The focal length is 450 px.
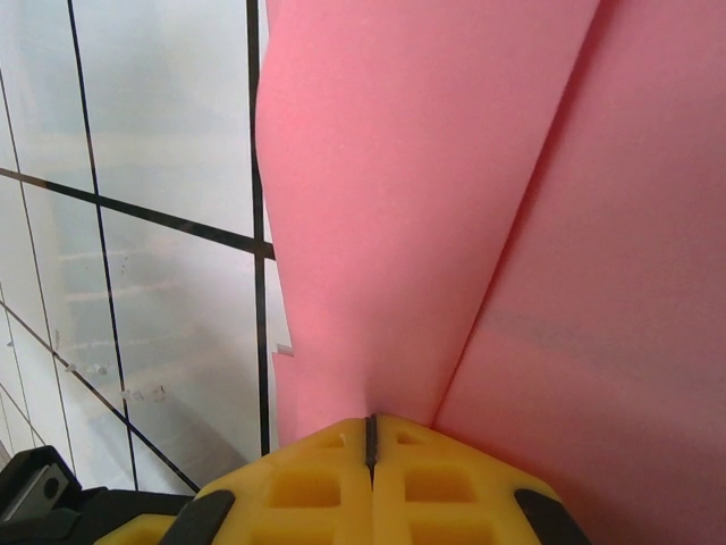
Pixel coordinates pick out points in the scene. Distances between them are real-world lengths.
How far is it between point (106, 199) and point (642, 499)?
179 millimetres

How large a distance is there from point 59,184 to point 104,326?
2.56 inches

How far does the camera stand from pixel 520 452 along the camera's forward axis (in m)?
0.075

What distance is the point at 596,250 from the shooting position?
61 mm

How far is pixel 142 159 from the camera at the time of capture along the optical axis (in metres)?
0.140

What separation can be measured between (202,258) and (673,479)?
11.6 cm

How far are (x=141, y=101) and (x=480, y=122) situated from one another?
11.1 centimetres

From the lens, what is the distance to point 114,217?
163 millimetres

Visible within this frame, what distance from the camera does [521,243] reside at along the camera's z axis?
67 mm

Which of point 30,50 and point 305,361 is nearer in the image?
point 305,361

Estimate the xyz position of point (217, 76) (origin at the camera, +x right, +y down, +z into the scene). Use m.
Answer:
(-0.035, -0.048, 0.106)

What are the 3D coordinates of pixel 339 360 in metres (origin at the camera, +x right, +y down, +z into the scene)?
(-0.005, 0.018, 0.096)

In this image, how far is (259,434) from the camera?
128 millimetres

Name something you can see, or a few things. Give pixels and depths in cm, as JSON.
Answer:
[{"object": "paper", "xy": [454, 183], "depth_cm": 7.0}]

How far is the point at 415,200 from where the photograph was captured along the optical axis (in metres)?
0.075

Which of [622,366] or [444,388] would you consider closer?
[622,366]

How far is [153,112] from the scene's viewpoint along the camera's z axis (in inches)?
5.08

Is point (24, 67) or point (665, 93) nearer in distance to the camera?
point (665, 93)
